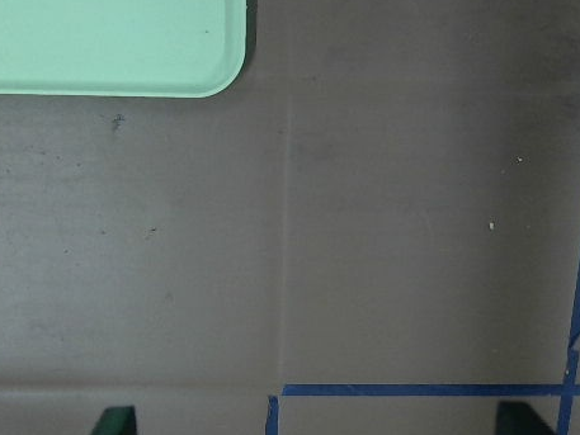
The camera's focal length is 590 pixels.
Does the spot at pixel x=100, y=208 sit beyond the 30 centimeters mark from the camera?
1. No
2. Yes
2.
